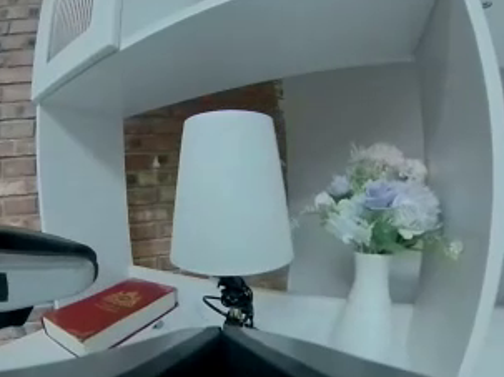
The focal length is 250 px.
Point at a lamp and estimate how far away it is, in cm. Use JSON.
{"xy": [232, 213], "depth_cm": 24.8}
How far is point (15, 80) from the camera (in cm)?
58.2
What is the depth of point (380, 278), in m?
0.299
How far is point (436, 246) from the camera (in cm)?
24.2
